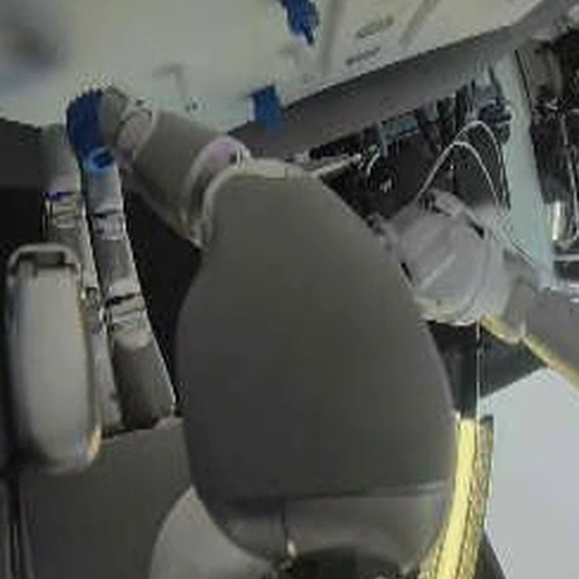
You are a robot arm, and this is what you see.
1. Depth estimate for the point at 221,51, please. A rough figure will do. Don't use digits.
Fifteen centimetres
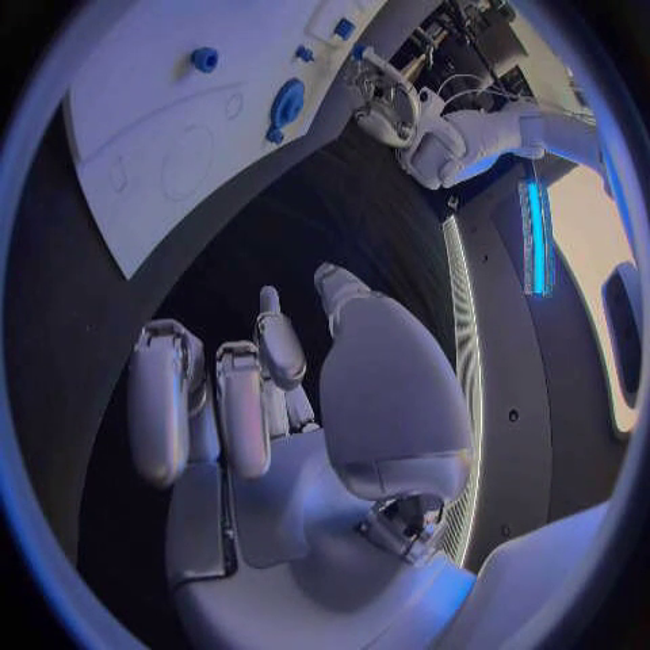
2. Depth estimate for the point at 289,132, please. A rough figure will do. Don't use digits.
Twenty-five centimetres
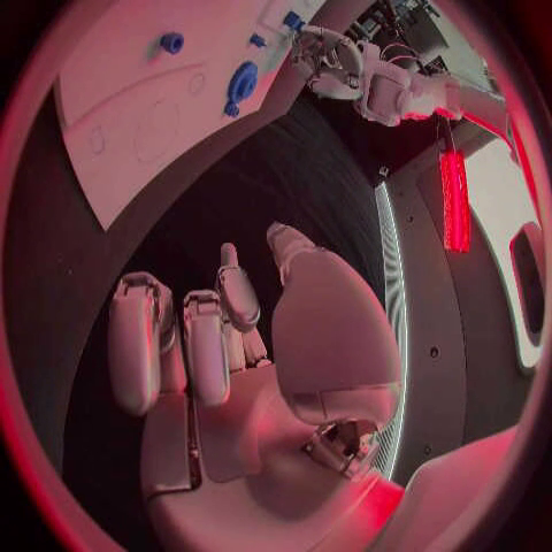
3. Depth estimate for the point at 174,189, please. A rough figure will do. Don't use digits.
Twenty-three centimetres
